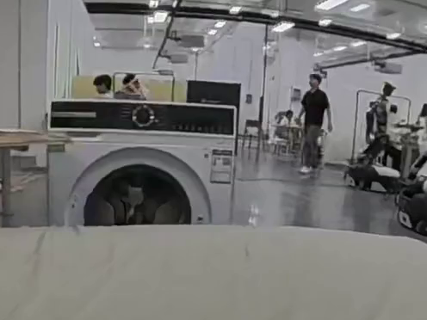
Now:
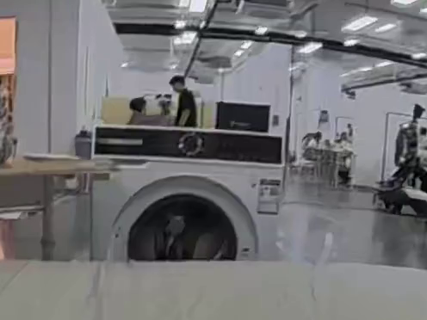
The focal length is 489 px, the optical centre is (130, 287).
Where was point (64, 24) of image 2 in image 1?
[34, 4]
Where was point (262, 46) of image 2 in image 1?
[235, 26]
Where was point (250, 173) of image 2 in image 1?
[202, 143]
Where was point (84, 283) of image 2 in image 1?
[29, 245]
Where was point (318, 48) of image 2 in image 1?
[290, 28]
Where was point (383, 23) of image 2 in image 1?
[356, 3]
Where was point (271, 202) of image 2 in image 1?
[225, 172]
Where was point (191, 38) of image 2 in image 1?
[163, 17]
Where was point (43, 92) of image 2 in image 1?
[13, 72]
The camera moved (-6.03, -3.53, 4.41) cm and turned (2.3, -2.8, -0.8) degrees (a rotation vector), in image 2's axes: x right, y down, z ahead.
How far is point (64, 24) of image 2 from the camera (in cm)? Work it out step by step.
In image 1: (34, 4)
Lens distortion: too large to triangulate
Depth: about 577.4 cm
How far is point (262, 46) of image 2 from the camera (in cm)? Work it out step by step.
In image 1: (235, 26)
Lens distortion: too large to triangulate
Depth: about 724.5 cm
